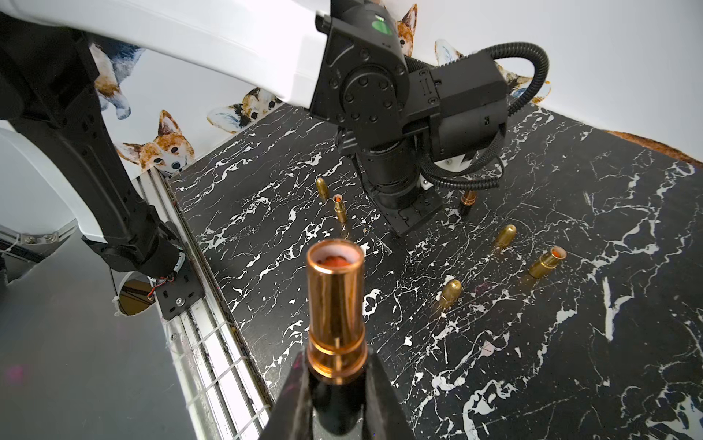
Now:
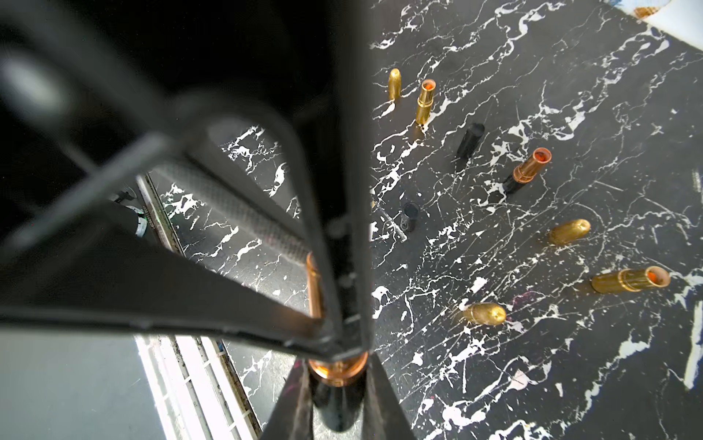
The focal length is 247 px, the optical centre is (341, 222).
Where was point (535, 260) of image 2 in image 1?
[487, 259]
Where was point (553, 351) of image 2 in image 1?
[509, 324]
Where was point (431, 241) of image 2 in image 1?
[410, 252]
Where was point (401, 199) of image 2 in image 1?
[385, 225]
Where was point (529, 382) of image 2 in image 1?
[495, 349]
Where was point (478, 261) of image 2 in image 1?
[446, 263]
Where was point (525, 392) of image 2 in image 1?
[493, 358]
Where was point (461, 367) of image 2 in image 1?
[442, 344]
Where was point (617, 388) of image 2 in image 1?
[559, 346]
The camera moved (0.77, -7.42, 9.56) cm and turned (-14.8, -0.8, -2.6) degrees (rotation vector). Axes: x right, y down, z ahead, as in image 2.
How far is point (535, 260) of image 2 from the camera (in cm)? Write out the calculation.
Match in image 1: (487, 259)
Lens distortion: small
Corrected for the turn = (487, 259) rotated by (14.8, 0.8, 2.6) degrees = (490, 202)
Shift in y = 202 - 260 = -58 px
Pixels from centre = 202 - 222 = -20 px
Depth = (focal length * move down - pixels from centre * move ahead) / shift = (247 * (-7.42) - (-20) * 9.56) / (-58) = (-1832.74 - (-191.2)) / (-58) = -1641.54 / (-58) = 28.3 cm
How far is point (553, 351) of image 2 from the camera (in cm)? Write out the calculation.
Match in image 1: (509, 324)
Lens distortion: small, but non-square pixels can throw off triangulation
Depth ≈ 25.3 cm
